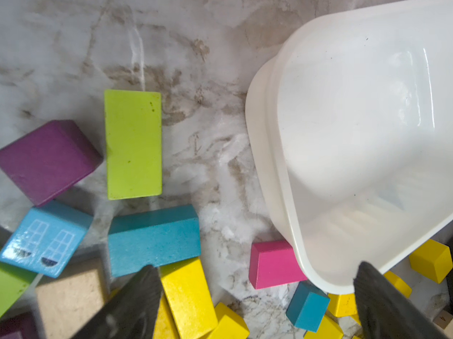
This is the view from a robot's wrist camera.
(1) Which horizontal direction in the frame leads the small teal cube at pixel [43, 242] to the short yellow block at pixel [231, 333]?
Options: left | right
Solution: right
(2) Image-space vertical direction needed to move the short yellow block at pixel [231, 333] onto the small teal cube at pixel [43, 242]: up or down?
Options: down | up
Solution: up
